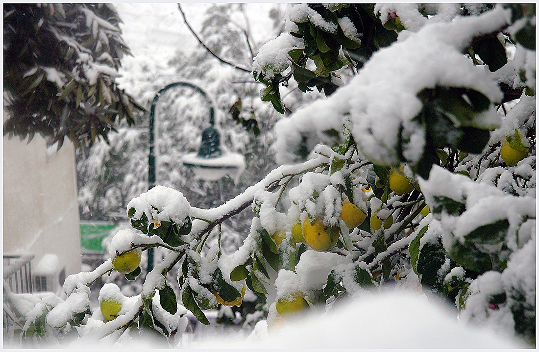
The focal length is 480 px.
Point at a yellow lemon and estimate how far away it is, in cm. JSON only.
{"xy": [232, 302], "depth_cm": 102.1}
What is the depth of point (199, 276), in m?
0.983
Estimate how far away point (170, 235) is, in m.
0.968
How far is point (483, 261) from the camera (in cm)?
62.5
